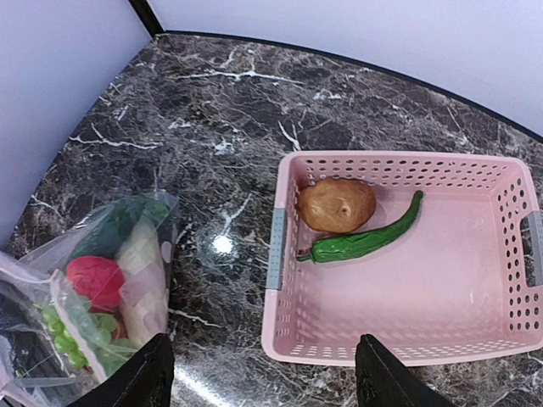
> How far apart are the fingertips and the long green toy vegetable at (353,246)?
The long green toy vegetable at (353,246) is 0.24 m away.
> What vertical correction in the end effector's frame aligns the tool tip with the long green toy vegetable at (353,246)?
The gripper's vertical error to the long green toy vegetable at (353,246), expressed in its own frame, is 0.09 m down.
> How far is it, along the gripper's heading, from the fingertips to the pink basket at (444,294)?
Approximately 0.15 m.
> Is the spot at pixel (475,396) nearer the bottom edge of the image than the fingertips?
Yes.
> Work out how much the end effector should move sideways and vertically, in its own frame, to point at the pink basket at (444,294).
The in-plane displacement from the gripper axis to the pink basket at (444,294) amounts to 0.21 m right and 0.13 m down.
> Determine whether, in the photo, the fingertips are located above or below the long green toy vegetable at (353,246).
In the photo, the fingertips are below the long green toy vegetable at (353,246).
